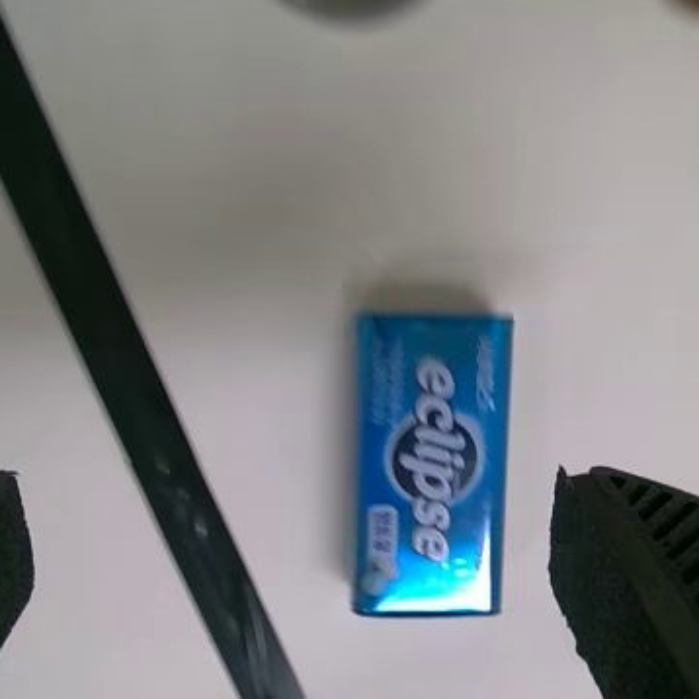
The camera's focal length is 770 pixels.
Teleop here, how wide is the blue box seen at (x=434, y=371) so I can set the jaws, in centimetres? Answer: 3.7cm
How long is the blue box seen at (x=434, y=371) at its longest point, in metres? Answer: 0.075m
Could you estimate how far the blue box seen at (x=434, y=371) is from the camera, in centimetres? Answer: 19.0cm
